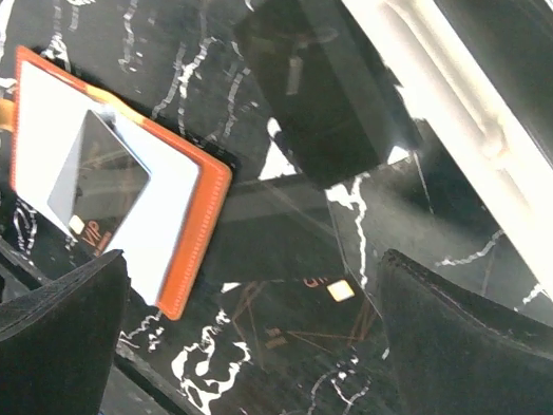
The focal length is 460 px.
[INFO] point (434,347) camera distance: 104mm
[INFO] more remote of point (1,80) and point (391,78): Point (1,80)
[INFO] point (231,230) camera depth: 244mm
[INFO] point (434,347) ↔ point (441,250) distance: 100mm
[INFO] point (358,251)–point (231,230) distance: 69mm
[INFO] point (358,251) depth from viewpoint: 215mm
[INFO] point (89,155) depth estimate: 255mm
[INFO] camera range to point (441,250): 198mm
